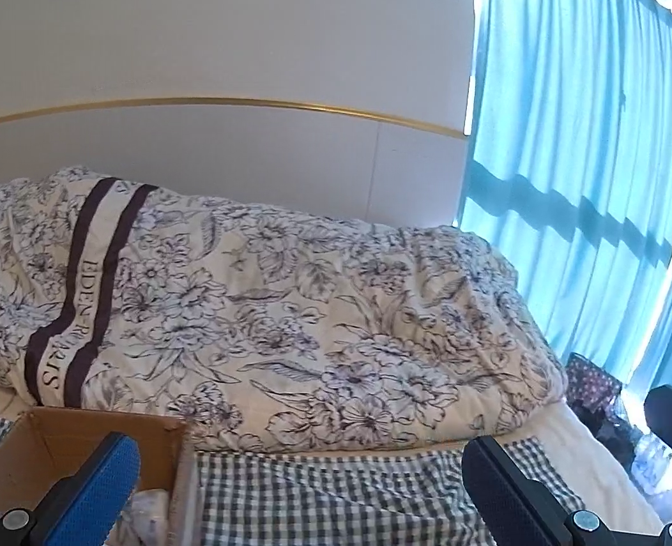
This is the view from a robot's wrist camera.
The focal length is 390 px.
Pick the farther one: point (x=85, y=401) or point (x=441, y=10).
point (x=441, y=10)
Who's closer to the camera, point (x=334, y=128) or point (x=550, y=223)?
point (x=334, y=128)
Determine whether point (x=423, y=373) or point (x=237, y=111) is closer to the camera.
point (x=423, y=373)
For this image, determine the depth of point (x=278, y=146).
around 123.0 cm
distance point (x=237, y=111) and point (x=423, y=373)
around 98.9 cm
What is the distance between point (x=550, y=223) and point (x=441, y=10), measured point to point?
around 95.2 cm
